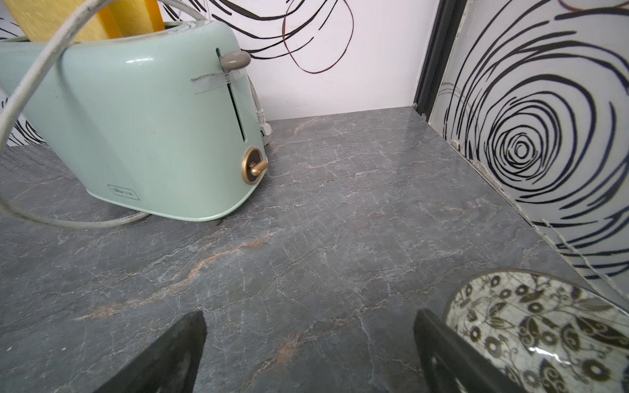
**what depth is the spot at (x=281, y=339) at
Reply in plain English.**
The camera is separated from the spot at (x=281, y=339) by 17.0 cm.

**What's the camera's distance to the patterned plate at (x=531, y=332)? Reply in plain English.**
The patterned plate at (x=531, y=332) is at a depth of 13.9 cm.

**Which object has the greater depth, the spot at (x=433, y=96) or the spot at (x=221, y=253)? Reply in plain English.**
Comparing the spot at (x=433, y=96) with the spot at (x=221, y=253), the object at greater depth is the spot at (x=433, y=96).

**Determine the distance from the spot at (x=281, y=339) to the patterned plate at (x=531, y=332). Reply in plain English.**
The straight-line distance between the spot at (x=281, y=339) and the patterned plate at (x=531, y=332) is 16.6 cm.

